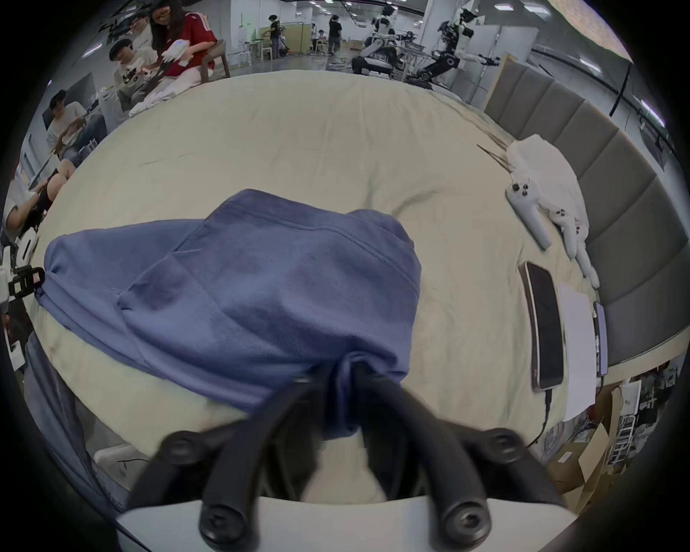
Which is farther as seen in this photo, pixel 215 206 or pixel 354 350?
pixel 215 206

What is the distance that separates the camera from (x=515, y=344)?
0.508 feet

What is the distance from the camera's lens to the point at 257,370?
0.326ft

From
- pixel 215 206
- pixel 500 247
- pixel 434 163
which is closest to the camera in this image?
pixel 215 206

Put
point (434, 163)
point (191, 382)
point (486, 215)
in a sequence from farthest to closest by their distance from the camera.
point (434, 163), point (486, 215), point (191, 382)

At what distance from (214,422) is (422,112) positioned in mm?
664

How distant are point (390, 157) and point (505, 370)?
29.6cm

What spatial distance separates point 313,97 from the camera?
0.348m

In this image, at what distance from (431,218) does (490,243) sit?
0.285 feet

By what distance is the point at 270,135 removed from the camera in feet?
0.823

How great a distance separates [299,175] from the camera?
0.213m

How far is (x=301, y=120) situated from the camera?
282 millimetres

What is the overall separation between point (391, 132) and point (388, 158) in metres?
0.097

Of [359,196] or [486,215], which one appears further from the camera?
[486,215]

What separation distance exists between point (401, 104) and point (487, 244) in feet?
1.474

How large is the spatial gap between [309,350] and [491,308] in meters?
0.179

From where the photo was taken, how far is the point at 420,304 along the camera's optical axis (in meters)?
0.163

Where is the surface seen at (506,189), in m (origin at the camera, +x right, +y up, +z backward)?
(0.304, 0.164, -0.284)

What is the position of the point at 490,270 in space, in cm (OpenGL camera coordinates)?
(16.2, 0.7, -19.1)

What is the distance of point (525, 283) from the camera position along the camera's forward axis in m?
0.191

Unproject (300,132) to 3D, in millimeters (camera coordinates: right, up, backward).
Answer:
(-69, 222, -260)

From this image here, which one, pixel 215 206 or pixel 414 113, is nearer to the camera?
pixel 215 206

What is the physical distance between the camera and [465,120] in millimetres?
437
